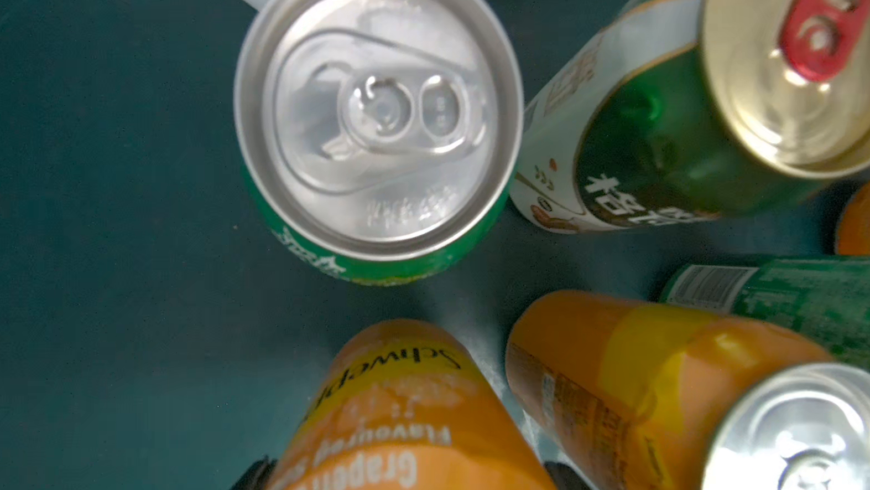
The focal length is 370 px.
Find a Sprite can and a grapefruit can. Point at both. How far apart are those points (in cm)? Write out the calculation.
Sprite can: pixel (378, 96), depth ≈ 7.1 cm
Grapefruit can: pixel (750, 449), depth ≈ 8.1 cm
Difference across the image ≈ 10.4 cm
Depth difference = 8.1 − 7.1 = 1.0 cm
Total distance = √(difference across the image² + depth difference²) = √(10.4² + 1.0²) = 10.4 cm
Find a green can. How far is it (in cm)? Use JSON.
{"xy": [754, 80], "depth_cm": 7.8}
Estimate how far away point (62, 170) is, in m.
0.171
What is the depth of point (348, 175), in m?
0.072
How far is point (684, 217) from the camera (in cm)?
10.6
